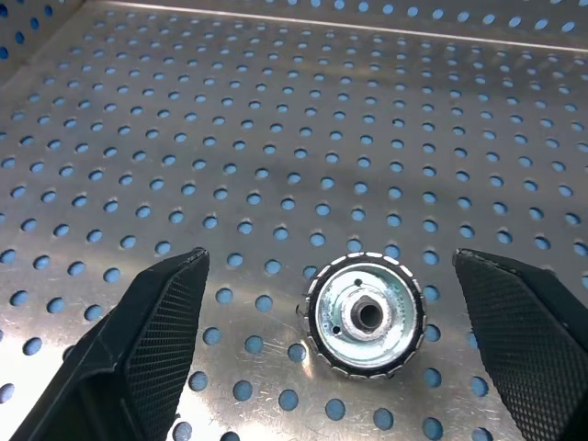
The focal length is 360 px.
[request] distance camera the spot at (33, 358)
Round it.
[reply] I'd say 0.16 m.
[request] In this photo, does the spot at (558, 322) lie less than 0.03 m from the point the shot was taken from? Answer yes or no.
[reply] No
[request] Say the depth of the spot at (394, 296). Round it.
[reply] 0.17 m from the camera.
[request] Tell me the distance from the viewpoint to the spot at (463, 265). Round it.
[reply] The spot at (463, 265) sits about 0.10 m away.
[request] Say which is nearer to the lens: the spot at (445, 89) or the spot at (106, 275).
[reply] The spot at (106, 275) is nearer.
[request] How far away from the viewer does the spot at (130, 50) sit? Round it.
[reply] 0.29 m from the camera.
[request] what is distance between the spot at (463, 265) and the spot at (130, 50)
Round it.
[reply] About 0.30 m apart.
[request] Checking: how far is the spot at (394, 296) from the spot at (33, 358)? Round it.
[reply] Approximately 0.17 m.
